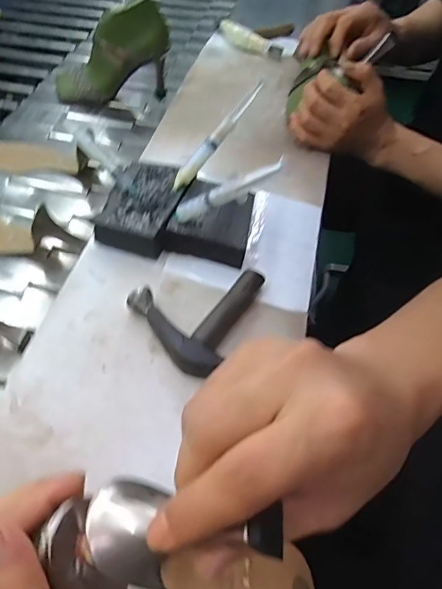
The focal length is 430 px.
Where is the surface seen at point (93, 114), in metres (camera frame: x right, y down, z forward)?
(-0.228, -0.317, 0.762)

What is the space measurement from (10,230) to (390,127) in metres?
0.522

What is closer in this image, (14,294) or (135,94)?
(14,294)

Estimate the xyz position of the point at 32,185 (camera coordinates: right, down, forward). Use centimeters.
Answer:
(-28.1, -16.2, 62.6)

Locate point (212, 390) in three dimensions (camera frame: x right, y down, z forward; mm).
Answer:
(-4, 44, 195)

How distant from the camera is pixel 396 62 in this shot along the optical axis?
0.831m

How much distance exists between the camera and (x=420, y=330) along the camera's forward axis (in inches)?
10.98

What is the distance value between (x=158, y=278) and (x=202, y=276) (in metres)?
0.047

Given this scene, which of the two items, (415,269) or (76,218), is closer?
(76,218)

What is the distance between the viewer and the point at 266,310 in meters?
0.444

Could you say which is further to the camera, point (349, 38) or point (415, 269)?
point (415, 269)

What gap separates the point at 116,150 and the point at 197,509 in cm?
67.5

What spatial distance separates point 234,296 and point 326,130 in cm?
30.7

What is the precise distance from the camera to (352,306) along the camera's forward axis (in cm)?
85.4

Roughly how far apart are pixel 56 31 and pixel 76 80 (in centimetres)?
33.0

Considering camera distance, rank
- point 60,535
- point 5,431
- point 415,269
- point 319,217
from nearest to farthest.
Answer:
1. point 60,535
2. point 5,431
3. point 319,217
4. point 415,269

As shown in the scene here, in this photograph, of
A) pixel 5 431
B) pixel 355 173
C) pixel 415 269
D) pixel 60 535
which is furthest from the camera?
pixel 415 269

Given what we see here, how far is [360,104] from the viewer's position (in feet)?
1.876

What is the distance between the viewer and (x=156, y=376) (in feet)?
1.260

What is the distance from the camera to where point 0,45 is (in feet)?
3.128

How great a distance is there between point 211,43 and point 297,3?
40.1cm

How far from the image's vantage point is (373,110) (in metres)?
0.582

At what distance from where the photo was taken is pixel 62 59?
0.892 m
